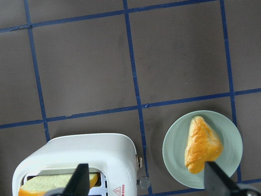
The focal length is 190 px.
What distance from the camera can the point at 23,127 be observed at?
485mm

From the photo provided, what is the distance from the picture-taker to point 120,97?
48.0 centimetres

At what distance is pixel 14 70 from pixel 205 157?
1.698 feet

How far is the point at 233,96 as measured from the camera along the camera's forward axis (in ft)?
1.575

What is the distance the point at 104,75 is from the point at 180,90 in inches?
7.67

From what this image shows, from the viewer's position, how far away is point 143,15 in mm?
463

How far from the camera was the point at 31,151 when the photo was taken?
490 millimetres

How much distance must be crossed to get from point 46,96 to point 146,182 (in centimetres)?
32.1

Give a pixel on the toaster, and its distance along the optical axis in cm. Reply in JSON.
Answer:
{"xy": [81, 152], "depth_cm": 35.1}

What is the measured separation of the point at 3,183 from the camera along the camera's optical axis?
0.499 m

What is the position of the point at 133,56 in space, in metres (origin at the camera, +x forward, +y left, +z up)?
(0.472, -0.002, 0.101)

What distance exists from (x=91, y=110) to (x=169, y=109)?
197mm

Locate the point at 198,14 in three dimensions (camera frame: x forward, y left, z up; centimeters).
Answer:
(46.3, -16.1, 20.3)

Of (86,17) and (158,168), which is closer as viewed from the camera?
(86,17)

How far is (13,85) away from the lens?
47.6 centimetres

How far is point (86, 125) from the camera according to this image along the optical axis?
485 millimetres
